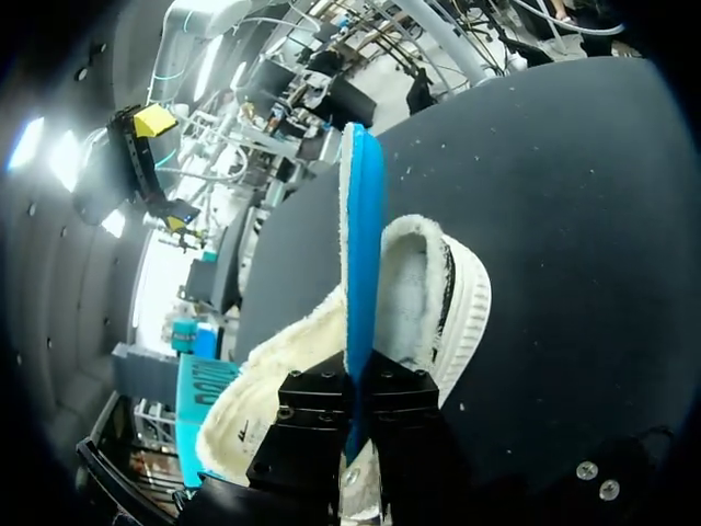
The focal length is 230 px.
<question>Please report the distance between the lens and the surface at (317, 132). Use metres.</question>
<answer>Its depth is about 1.91 m.</answer>
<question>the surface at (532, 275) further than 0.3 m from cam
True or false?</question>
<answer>false</answer>
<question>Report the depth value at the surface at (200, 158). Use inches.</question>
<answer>Maybe 52 in.</answer>
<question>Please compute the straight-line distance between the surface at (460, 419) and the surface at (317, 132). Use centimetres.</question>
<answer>approx 233 cm</answer>
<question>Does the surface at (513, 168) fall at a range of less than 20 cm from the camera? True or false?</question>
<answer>true</answer>
